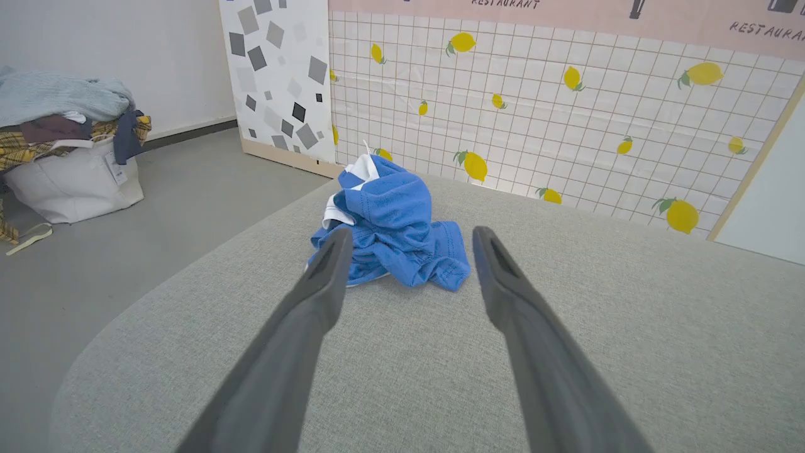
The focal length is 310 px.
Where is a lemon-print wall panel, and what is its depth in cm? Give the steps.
Pixel: (566, 113)
Endpoints: (545, 188), (570, 30)
Size in the image = √((570 − 545)² + (188 − 30)²) = 160 px
True size ≈ 42.2 cm
Distance = focal length × true size ÷ size in the image = 310 × 42.2 ÷ 160 = 81.8 cm
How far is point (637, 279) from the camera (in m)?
0.317
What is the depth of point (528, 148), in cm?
91.6
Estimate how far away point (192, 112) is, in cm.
163.1
